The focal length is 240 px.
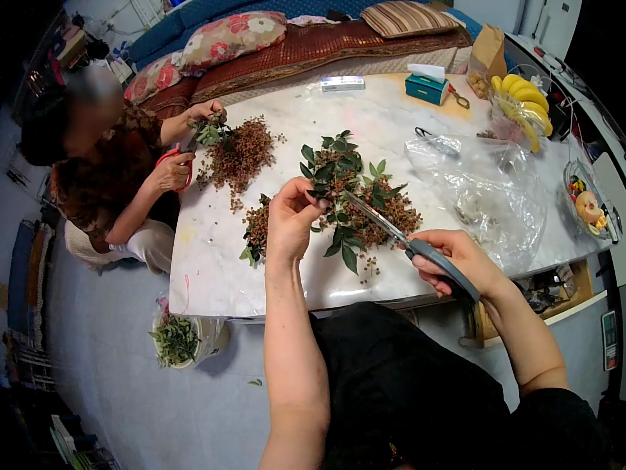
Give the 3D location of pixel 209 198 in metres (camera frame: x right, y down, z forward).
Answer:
(-0.279, -0.098, 0.604)

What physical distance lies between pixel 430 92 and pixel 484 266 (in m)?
0.589

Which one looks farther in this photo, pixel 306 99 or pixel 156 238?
pixel 306 99

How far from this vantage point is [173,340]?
69.5 cm

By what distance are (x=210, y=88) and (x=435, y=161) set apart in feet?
3.795

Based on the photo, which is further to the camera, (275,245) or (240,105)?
(240,105)

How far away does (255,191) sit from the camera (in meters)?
0.583

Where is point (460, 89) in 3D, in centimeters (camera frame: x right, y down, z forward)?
(47.8, -50.7, 59.1)

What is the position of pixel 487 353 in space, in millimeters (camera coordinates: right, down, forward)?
(589, 407, 591)

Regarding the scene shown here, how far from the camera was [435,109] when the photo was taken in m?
0.581

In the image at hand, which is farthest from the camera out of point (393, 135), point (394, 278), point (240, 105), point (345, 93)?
point (240, 105)

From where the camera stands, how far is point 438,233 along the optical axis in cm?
26.5

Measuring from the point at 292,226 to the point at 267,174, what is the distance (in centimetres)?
32.2

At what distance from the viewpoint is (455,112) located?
0.558 m

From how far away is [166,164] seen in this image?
1.660ft

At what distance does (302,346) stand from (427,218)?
13.80 inches

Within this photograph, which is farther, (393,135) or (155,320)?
(155,320)

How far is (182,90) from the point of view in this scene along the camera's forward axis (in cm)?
106.4

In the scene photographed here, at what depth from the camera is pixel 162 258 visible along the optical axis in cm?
62.5

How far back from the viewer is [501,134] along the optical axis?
436mm

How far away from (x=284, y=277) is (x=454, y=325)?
0.718 meters

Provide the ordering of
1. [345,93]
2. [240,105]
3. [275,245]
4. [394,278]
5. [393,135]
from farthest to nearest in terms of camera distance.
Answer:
[240,105] > [345,93] > [393,135] > [394,278] > [275,245]

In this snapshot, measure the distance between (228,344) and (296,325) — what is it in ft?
2.435
